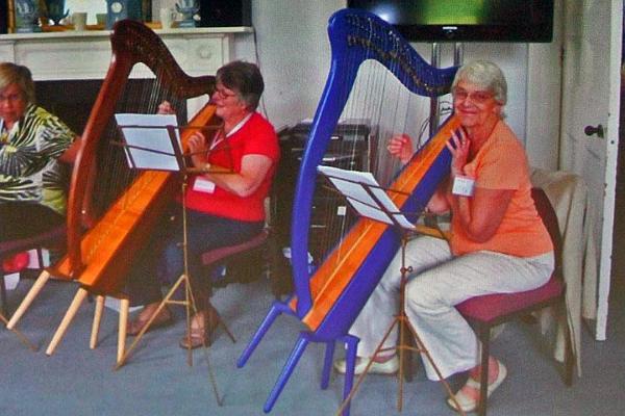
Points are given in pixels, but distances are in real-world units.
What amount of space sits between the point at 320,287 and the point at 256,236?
2.15 feet

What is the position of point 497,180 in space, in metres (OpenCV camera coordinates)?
(0.50, -0.07, 2.28)

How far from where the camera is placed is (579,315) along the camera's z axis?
255cm

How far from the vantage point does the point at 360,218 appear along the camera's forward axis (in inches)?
96.9

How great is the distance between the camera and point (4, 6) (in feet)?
12.9

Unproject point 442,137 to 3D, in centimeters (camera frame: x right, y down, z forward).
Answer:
(40, -22, 262)

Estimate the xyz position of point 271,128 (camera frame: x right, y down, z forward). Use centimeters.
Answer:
(-14, -27, 285)

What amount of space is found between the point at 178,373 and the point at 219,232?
0.48m

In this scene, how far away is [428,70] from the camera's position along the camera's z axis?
97.8 inches

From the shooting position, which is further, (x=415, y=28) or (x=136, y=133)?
(x=415, y=28)

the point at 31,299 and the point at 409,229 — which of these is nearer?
the point at 409,229

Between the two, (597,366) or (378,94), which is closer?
(597,366)

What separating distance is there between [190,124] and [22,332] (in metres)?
0.98

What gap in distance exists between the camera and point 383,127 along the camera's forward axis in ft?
12.5

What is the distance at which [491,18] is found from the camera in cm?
325

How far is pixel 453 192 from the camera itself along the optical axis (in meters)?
2.32

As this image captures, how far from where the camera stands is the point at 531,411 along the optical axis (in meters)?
2.41

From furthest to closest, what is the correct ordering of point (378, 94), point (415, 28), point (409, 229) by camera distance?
1. point (378, 94)
2. point (415, 28)
3. point (409, 229)

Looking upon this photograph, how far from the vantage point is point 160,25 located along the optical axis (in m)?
3.80

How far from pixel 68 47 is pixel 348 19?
240 centimetres

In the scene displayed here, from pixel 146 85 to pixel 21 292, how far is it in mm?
1087

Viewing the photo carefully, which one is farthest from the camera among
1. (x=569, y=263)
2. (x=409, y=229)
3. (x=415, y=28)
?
(x=415, y=28)

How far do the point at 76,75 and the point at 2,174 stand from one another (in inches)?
37.6
